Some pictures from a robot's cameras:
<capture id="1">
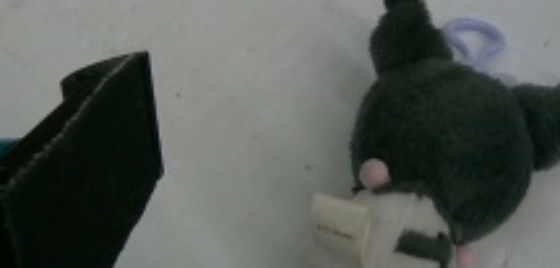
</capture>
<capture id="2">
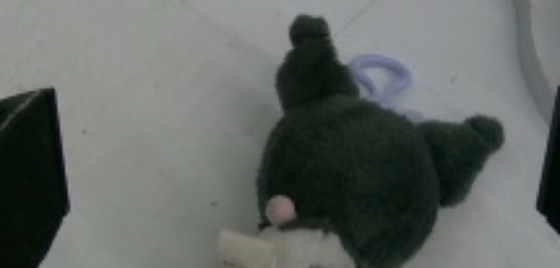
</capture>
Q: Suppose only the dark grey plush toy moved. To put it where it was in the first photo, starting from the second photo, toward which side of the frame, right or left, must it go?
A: right
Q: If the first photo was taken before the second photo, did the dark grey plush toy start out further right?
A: yes
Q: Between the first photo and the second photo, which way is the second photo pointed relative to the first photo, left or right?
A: right
